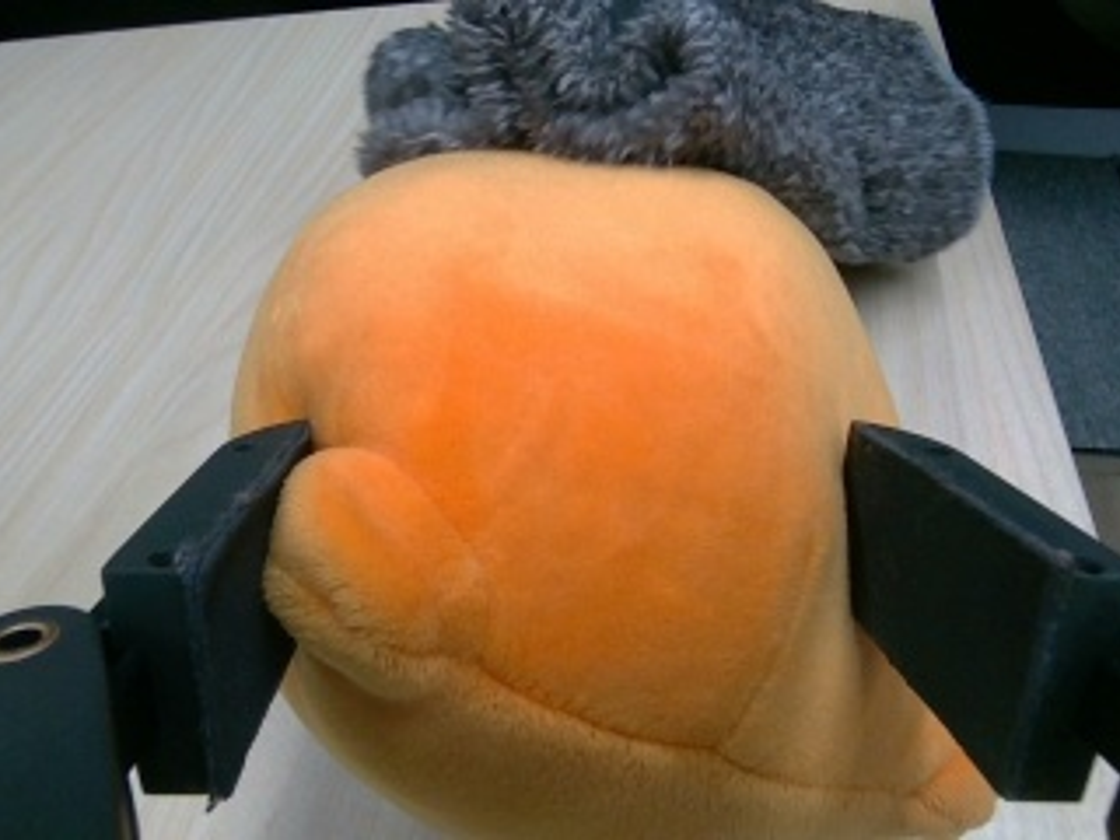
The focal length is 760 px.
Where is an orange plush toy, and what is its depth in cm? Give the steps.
Pixel: (558, 337)
Edges: (268, 586), (843, 463)
Size in the image = √((843 − 268)² + (586 − 463)²) = 588 px
Real size ≈ 6.5 cm
Distance = focal length × real size ÷ size in the image = 760 × 6.5 ÷ 588 = 8.4 cm
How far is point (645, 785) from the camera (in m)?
0.076
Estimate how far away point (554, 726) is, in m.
0.075
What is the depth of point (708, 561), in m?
0.077
